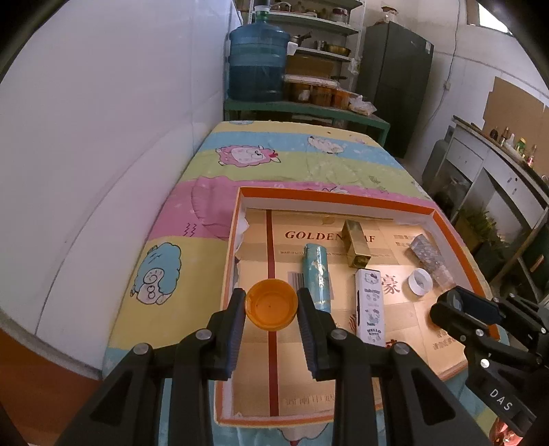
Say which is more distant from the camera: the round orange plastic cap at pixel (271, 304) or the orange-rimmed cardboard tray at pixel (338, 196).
the orange-rimmed cardboard tray
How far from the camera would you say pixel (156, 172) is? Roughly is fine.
24 centimeters
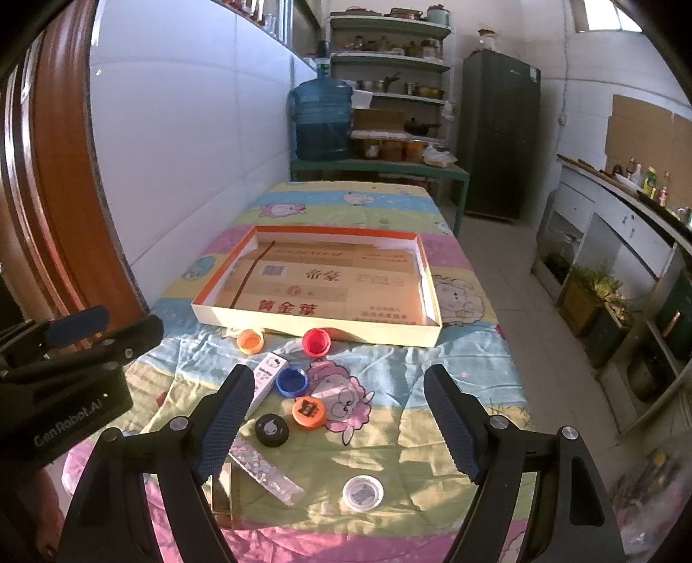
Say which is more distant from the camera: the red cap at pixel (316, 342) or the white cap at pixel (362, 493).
the red cap
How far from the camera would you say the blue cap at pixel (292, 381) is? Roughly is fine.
25 centimeters
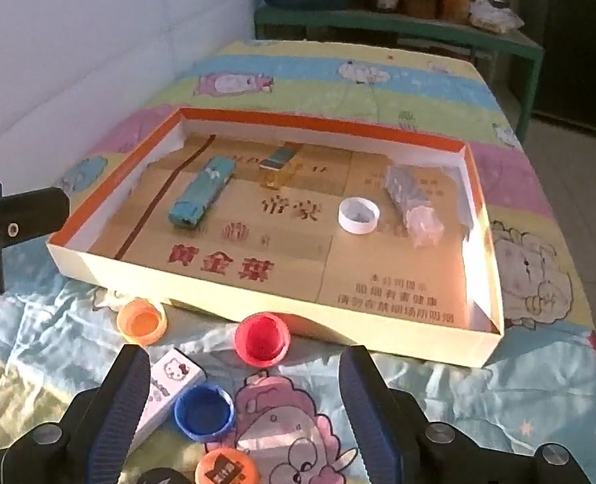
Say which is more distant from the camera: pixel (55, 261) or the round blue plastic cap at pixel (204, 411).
pixel (55, 261)
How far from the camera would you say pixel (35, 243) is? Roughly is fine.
29 centimeters
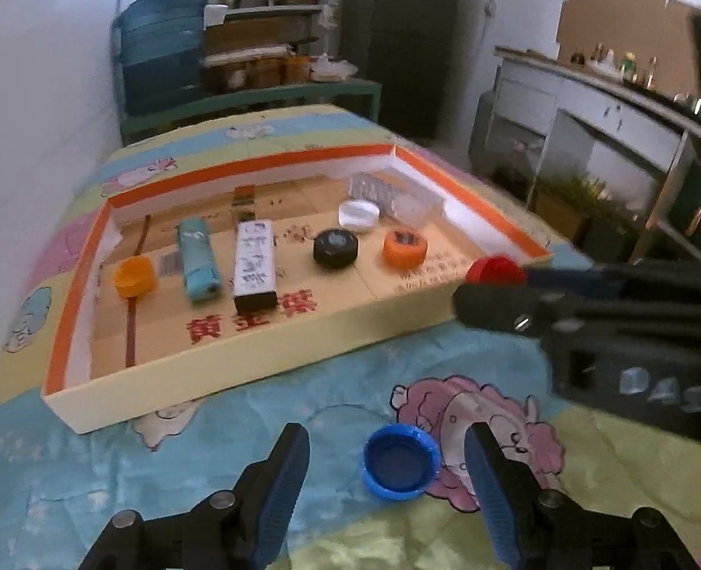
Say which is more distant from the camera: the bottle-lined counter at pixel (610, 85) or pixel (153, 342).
the bottle-lined counter at pixel (610, 85)
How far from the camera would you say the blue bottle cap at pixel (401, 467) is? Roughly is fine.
13 centimeters
